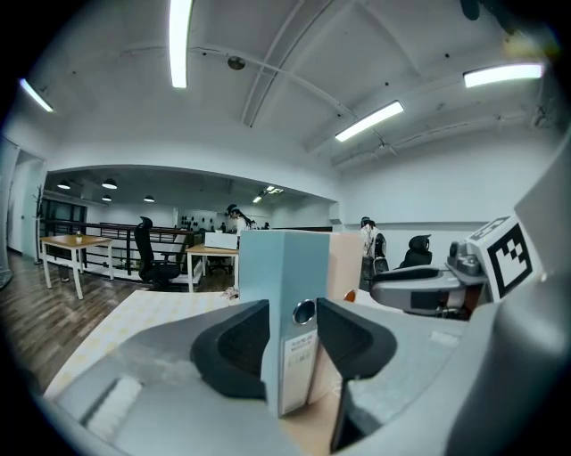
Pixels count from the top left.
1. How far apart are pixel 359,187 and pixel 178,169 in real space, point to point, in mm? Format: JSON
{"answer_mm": 4005}
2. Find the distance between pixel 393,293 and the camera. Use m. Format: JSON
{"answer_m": 0.121}
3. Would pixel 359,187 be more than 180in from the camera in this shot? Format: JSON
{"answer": false}
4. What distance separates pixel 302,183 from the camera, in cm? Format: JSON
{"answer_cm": 307.1}
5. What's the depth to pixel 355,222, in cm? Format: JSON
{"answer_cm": 322.1}
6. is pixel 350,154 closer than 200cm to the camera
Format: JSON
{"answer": false}
